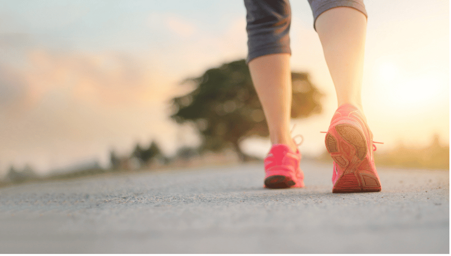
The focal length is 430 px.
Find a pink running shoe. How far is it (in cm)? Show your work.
Location: (352, 152)
Opposite edges: (343, 104), (358, 191)
Apparent span = sqrt((358 - 343)**2 + (191 - 104)**2) = 88 px
True span ~ 17.0 cm
Depth = focal length * true span / apparent span = 430 * 17.0 / 88 = 83.1 cm
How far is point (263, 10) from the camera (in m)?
1.136
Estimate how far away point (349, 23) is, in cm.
87.1
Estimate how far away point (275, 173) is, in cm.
108.4
